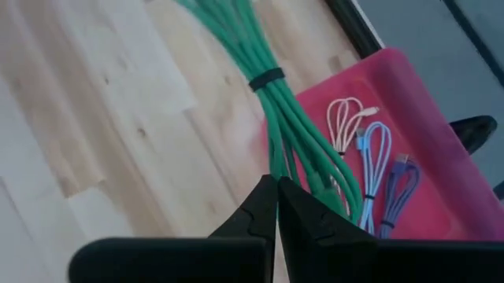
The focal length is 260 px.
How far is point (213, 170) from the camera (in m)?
0.30
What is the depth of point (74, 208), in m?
0.28
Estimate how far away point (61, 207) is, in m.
0.27
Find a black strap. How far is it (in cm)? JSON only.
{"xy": [273, 74], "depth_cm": 10.9}
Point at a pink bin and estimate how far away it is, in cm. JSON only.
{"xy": [453, 211], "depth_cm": 33.1}
